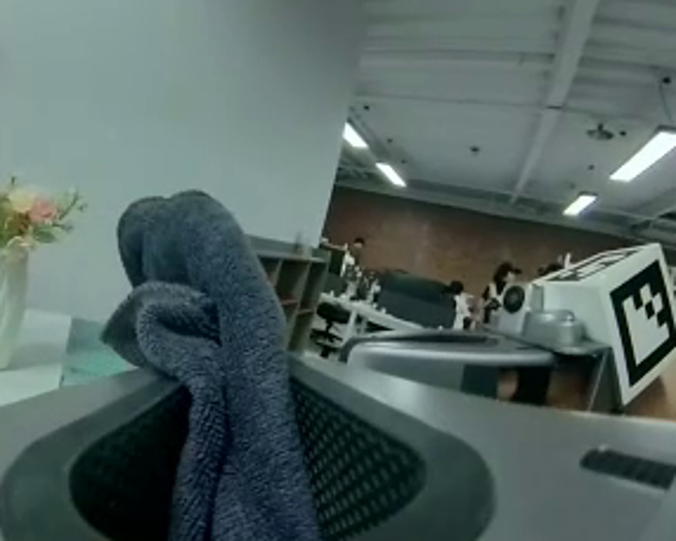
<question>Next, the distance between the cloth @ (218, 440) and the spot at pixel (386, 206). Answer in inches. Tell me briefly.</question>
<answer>Straight-line distance, the cloth @ (218, 440) to the spot at pixel (386, 206): 222.8 in.</answer>
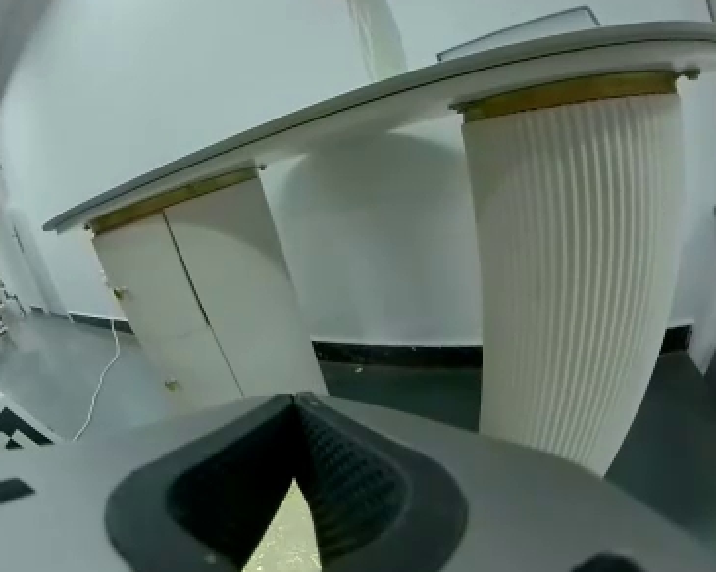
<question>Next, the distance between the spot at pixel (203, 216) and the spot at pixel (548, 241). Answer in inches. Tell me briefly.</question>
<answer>Straight-line distance, the spot at pixel (203, 216) to the spot at pixel (548, 241): 19.3 in.</answer>
